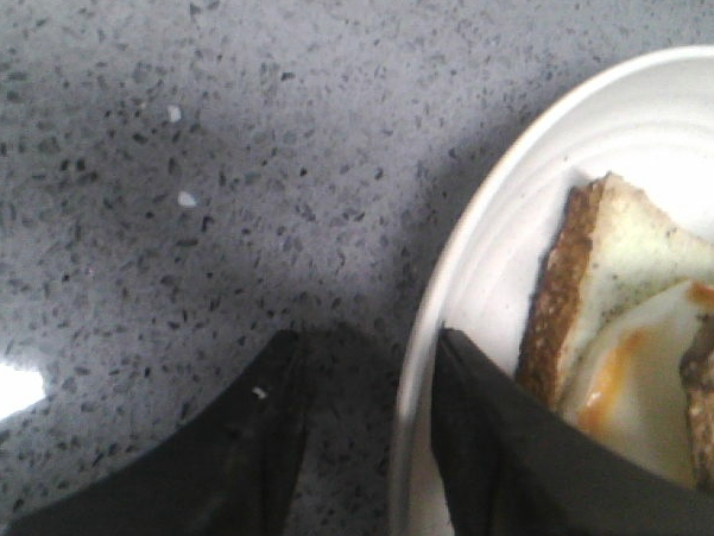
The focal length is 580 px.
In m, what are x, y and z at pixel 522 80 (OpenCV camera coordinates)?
(0.043, -0.049, 0.150)

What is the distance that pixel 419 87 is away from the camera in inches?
5.48

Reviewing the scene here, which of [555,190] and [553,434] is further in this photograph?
[555,190]

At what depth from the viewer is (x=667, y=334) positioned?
12.9 centimetres

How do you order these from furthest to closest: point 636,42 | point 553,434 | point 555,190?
point 636,42 → point 555,190 → point 553,434

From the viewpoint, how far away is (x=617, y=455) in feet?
0.245

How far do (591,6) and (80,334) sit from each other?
153mm

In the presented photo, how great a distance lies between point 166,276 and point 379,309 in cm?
4.7

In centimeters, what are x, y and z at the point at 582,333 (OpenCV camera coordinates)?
(5.0, 1.4, 13.0)

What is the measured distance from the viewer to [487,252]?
13.8 cm

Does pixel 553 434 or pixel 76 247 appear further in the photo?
pixel 76 247

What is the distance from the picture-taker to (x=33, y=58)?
4.29 inches

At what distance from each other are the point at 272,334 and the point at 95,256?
0.125 ft

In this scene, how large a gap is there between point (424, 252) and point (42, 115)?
0.277ft

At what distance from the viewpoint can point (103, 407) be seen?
113mm

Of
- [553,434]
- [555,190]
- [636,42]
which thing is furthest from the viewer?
[636,42]

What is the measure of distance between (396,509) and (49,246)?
0.079m

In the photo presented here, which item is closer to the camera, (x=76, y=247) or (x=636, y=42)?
(x=76, y=247)

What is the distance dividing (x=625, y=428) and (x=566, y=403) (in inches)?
0.48

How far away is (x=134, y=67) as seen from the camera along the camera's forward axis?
0.379 feet

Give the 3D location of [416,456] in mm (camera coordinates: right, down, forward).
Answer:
(12, 38, 119)

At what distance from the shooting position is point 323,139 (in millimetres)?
130

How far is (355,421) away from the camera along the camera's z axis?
0.132 m
